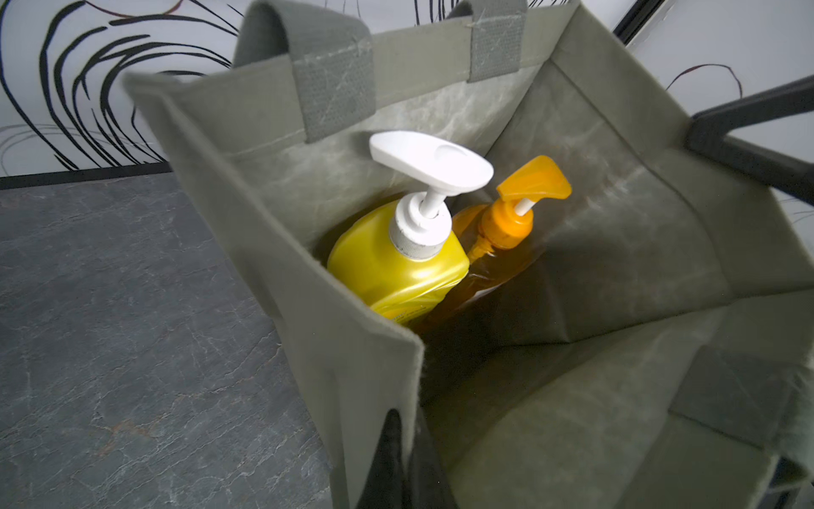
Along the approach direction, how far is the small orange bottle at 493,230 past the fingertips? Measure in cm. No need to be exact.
about 12 cm
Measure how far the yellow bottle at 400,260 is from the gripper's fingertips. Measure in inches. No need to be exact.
about 4 in
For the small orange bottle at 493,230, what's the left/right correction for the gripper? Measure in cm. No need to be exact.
right: 6 cm
